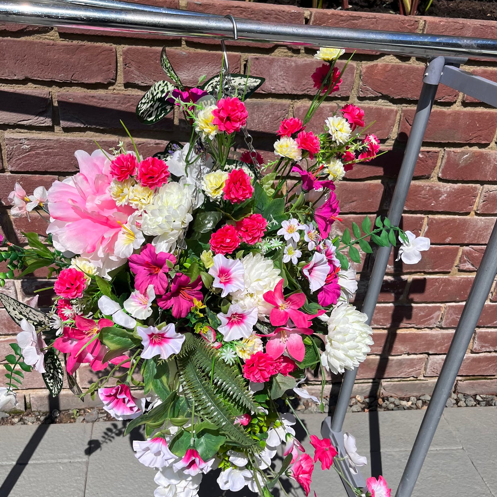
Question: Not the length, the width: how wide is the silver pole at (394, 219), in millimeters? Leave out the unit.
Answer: 22

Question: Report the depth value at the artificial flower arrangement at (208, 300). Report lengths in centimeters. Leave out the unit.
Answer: 99.5

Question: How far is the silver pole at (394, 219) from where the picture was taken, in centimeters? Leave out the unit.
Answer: 121.9

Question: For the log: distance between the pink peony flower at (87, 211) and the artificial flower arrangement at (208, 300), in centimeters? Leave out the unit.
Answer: 21.3

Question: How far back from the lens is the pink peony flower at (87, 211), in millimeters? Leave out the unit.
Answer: 921

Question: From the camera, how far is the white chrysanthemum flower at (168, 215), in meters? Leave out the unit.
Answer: 0.887

